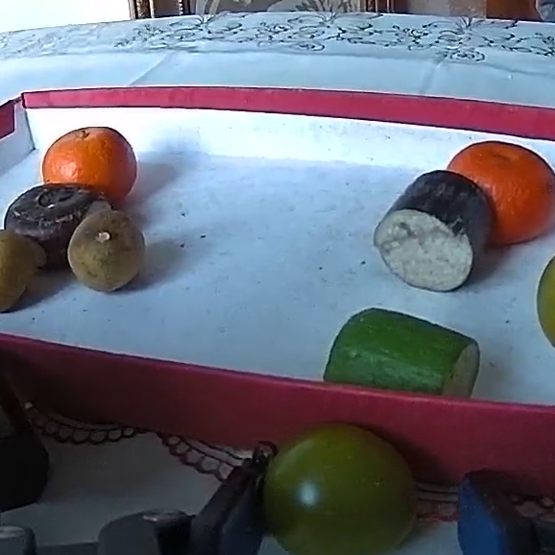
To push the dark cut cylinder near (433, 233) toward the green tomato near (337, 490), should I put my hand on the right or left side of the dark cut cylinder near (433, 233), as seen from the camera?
right

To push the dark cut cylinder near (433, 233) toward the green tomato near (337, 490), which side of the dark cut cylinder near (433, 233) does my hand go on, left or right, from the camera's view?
right

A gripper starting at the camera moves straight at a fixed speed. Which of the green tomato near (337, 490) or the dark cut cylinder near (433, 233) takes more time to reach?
the dark cut cylinder

